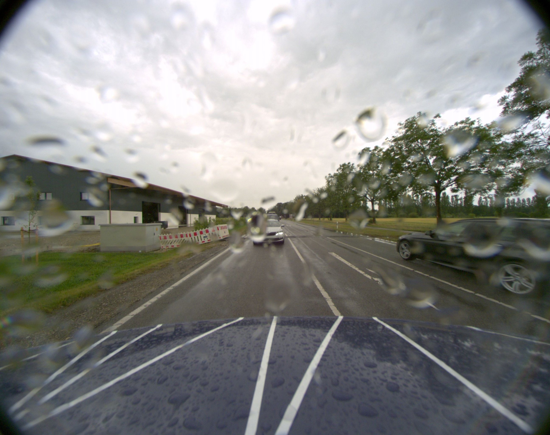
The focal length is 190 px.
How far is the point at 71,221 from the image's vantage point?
90.3 ft

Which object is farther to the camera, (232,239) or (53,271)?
(232,239)

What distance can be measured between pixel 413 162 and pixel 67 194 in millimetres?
46405

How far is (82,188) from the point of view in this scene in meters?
27.5

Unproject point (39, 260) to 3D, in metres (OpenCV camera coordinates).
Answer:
(-12.01, 2.07, 9.83)

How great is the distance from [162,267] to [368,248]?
9254 mm

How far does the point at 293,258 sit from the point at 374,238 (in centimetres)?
958

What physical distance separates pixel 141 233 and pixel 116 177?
855 inches

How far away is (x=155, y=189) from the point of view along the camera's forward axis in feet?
113

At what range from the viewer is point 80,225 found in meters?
27.6

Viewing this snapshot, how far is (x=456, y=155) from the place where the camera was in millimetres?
15475

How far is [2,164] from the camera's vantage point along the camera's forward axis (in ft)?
89.1

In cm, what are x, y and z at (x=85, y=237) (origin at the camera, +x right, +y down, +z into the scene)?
(-2022, 188, 2047)

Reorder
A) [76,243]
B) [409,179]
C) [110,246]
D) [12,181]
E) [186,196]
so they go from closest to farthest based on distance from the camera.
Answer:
[110,246], [76,243], [409,179], [12,181], [186,196]

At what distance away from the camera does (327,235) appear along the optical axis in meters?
16.4

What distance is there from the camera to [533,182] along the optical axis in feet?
42.1

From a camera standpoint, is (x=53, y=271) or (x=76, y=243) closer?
(x=53, y=271)

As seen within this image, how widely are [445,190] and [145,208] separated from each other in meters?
81.6

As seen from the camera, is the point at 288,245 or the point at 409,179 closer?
the point at 288,245

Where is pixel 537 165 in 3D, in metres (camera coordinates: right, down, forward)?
(16.91, -3.48, 12.50)

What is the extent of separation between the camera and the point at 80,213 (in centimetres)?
2753

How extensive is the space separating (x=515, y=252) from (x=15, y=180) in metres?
47.9

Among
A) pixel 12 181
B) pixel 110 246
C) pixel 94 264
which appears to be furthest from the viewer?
pixel 12 181
